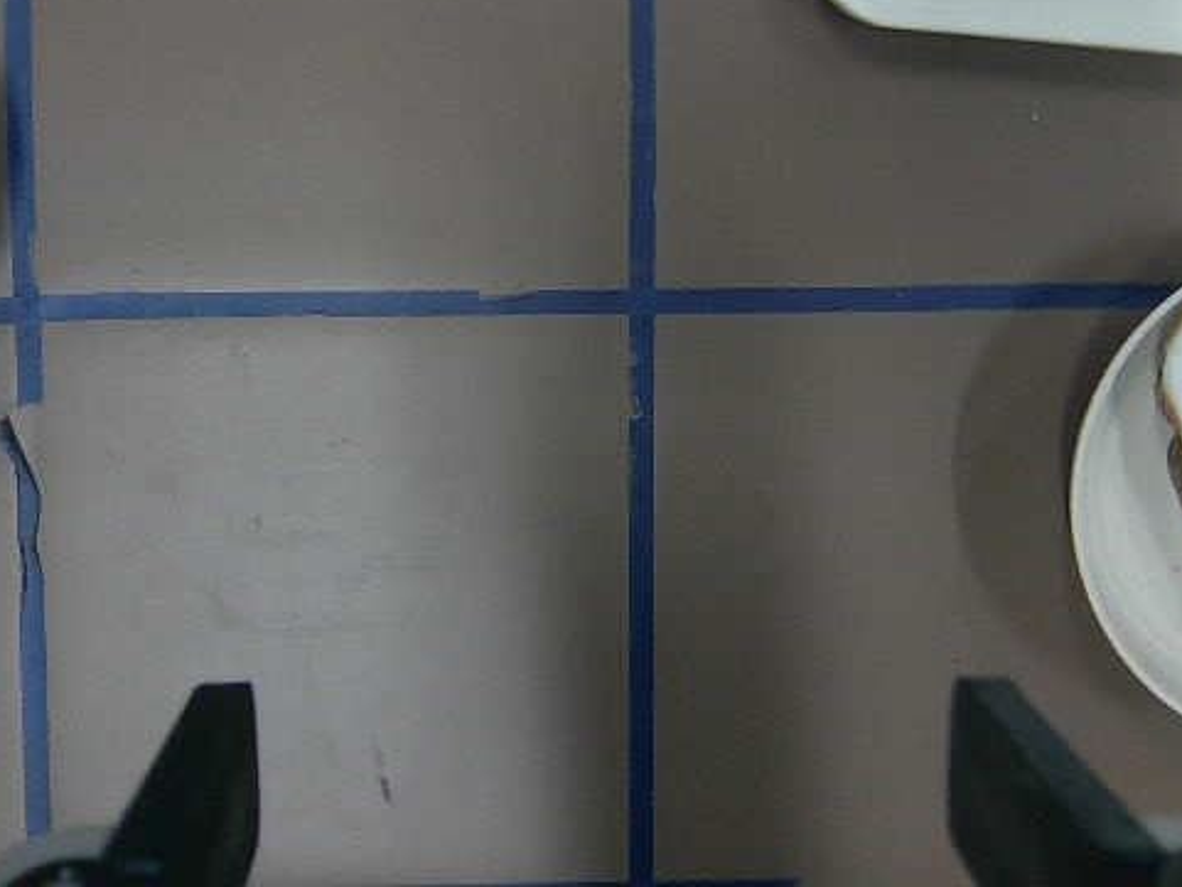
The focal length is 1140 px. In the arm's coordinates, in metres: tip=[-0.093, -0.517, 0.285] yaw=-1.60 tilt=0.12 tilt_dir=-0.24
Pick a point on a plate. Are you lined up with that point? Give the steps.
Plate: pixel (1151, 586)
Spot straight below the gripper: (526, 450)
Error right in the picture ≈ 0.245 m
Error up in the picture ≈ -0.058 m
Picture right, in the arm's axes = (cos(yaw), sin(yaw)) = (cos(-1.60), sin(-1.60)) = (-0.029, -1.000)
Picture up, in the arm's axes = (-sin(yaw), cos(yaw)) = (1.000, -0.029)
Move = error right · picture right + error up · picture up = 0.245 · (-0.029, -1.000) + (-0.058) · (1.000, -0.029) = (-0.065, -0.243) m
Target = tip + move = (-0.093, -0.517) + (-0.065, -0.243) = (-0.158, -0.760) m
Length of the move = √((-0.065)² + (-0.243)²) = 0.252 m
Lined up (within 0.02 m)? 0.252 ≥ 0.02, so no
